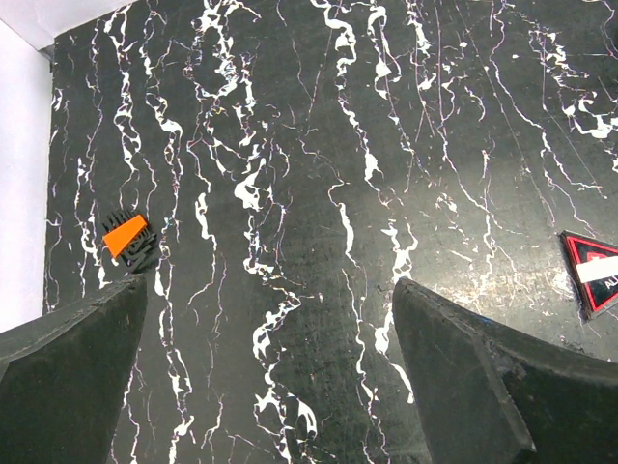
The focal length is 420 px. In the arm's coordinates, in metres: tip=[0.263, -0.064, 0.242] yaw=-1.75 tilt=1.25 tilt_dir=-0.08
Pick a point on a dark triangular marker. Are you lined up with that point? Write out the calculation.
Dark triangular marker: at (613, 275)
Going straight down, the gripper lands at: (348, 347)
Offset right in the picture ≈ 0.200 m
Offset up in the picture ≈ 0.044 m
Picture right, in the arm's axes = (cos(yaw), sin(yaw)) = (cos(-1.75), sin(-1.75)) = (-0.178, -0.984)
Picture up, in the arm's axes = (-sin(yaw), cos(yaw)) = (0.984, -0.178)
Move = offset right × picture right + offset up × picture up = 0.200 × (-0.178, -0.984) + 0.044 × (0.984, -0.178) = (0.008, -0.205) m
Goal = tip + move = (0.263, -0.064) + (0.008, -0.205) = (0.271, -0.269) m
Distance to move = √(0.008² + (-0.205)²) = 0.205 m
Lined up (within 0.02 m)? 0.205 ≥ 0.02, so no
